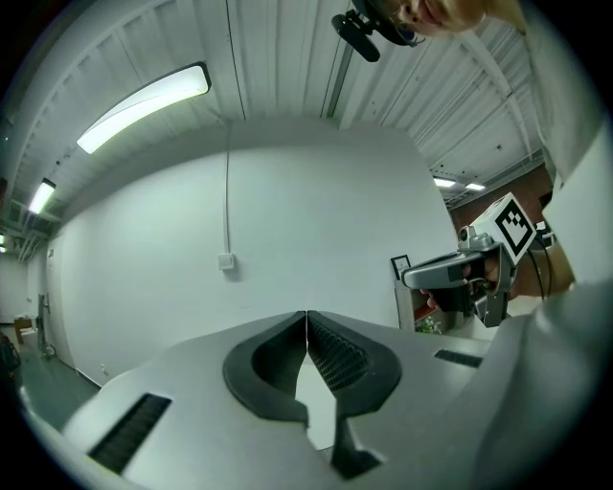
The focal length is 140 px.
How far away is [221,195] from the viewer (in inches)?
34.01

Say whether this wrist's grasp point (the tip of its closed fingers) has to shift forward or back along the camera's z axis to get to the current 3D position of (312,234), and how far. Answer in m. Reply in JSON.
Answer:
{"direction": "forward", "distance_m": 0.774}

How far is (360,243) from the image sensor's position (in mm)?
916

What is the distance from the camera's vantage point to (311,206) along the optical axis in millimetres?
923

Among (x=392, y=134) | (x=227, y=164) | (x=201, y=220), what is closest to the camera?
(x=201, y=220)

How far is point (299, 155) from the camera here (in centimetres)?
100.3

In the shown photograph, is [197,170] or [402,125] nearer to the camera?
[197,170]

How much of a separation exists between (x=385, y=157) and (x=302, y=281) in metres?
1.328

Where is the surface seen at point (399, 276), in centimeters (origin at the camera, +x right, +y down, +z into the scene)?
(62.7, 21.8, 86.1)

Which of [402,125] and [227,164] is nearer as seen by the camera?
[227,164]

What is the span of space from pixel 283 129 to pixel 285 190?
25.55 inches

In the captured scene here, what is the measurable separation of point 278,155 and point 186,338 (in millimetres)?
1413

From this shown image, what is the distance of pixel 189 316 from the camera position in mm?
689

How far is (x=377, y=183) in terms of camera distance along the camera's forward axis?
3.442 ft

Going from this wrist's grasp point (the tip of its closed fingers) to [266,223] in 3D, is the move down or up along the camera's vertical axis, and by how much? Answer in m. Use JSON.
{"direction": "up", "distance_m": 0.178}

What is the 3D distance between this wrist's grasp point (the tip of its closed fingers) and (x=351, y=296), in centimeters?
82.3

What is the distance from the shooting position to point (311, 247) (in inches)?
34.15

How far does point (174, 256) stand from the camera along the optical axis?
0.747 metres

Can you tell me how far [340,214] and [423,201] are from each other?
2.948 feet

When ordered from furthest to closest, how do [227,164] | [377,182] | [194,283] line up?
[377,182] > [227,164] > [194,283]

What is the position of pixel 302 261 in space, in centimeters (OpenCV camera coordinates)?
(-2.5, 10.6, 84.3)

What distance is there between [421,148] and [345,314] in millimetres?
2674

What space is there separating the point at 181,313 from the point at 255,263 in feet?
1.945

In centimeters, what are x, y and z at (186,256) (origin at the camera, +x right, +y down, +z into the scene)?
(-75.8, 8.4, 75.9)

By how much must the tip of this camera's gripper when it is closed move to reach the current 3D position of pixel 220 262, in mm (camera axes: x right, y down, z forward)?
(-488, 53, 630)

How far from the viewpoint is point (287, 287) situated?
80.3 centimetres

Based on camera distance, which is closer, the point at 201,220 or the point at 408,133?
the point at 201,220
